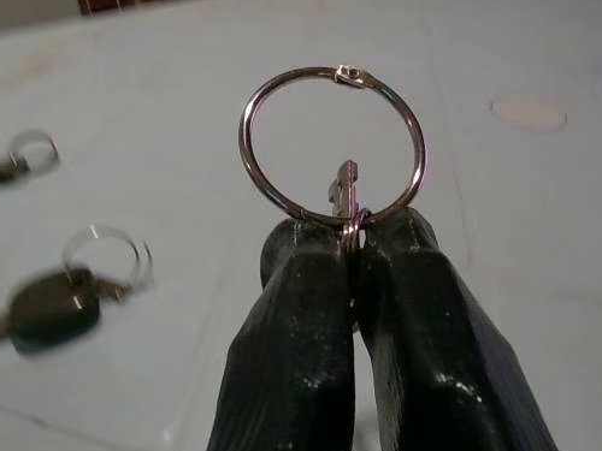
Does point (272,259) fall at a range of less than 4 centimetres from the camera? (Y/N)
N

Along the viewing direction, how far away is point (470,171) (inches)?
10.0 inches

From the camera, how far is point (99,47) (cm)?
39.4 centimetres

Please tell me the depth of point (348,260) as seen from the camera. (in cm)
9.0 centimetres

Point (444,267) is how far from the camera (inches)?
2.9 inches

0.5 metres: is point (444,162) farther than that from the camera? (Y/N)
N

